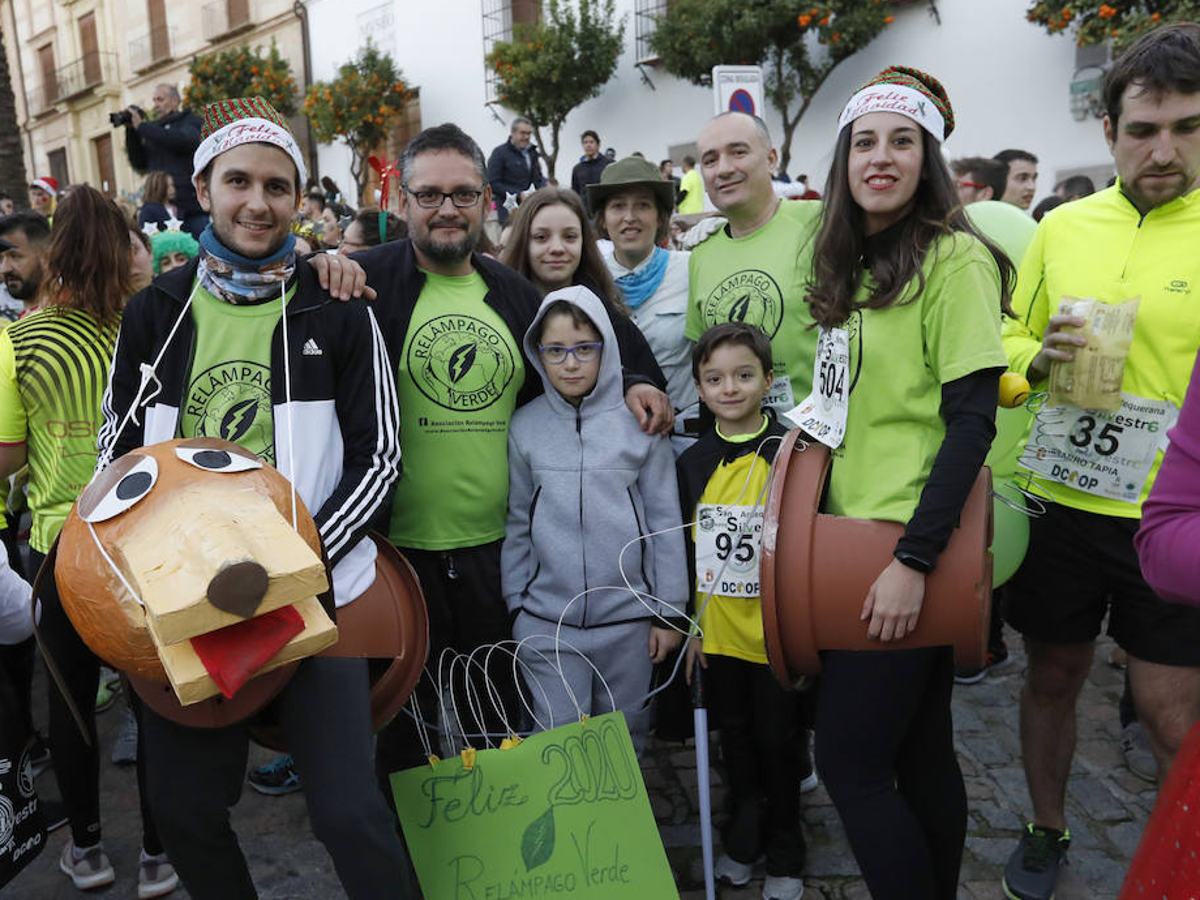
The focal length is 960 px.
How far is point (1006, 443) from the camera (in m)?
3.004
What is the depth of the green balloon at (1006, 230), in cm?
371.3
